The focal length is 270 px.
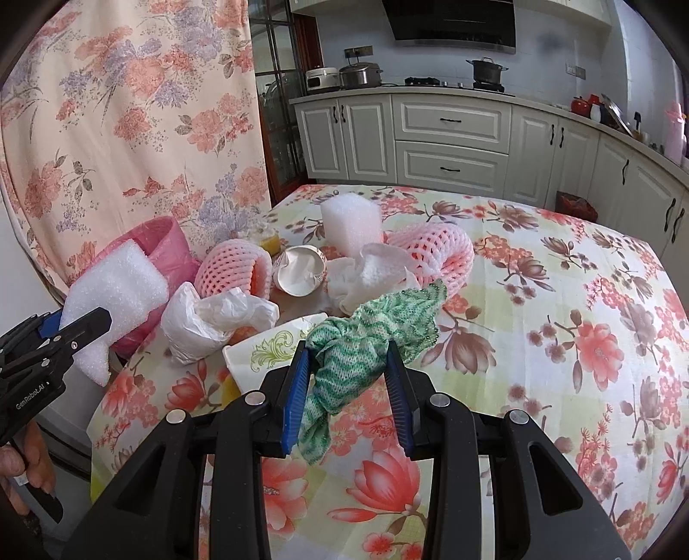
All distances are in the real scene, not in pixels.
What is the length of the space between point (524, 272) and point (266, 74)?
7.276 ft

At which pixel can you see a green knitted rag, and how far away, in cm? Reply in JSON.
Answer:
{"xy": [361, 344], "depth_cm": 11.7}

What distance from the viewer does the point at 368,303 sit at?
0.449 feet

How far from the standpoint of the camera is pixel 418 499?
13.3cm

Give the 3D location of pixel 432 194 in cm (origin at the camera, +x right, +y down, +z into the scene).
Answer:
(15.5, -16.1, 44.0)

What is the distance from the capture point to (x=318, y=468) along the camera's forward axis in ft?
0.526

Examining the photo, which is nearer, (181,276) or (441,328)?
(441,328)

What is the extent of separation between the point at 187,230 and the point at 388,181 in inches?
59.52

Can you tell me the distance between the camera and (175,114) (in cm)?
42.1

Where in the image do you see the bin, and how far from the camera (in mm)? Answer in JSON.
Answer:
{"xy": [163, 241], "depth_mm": 300}

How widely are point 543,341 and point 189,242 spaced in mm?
691

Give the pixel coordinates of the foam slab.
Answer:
(116, 284)

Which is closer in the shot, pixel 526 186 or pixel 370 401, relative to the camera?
pixel 370 401

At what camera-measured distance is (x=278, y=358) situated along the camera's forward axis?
0.188 m

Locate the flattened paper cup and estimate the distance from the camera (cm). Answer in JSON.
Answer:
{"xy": [267, 349], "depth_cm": 18.6}

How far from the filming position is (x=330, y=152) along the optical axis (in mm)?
1810

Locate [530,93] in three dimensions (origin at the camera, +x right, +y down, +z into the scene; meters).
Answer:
(1.292, -1.341, 1.149)

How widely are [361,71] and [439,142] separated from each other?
29.24 inches

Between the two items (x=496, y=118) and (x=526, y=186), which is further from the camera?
(x=526, y=186)

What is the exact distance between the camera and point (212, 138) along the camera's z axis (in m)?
0.533

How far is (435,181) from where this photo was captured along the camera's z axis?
1.587 meters

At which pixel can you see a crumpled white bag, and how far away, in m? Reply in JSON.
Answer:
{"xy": [206, 323], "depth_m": 0.224}
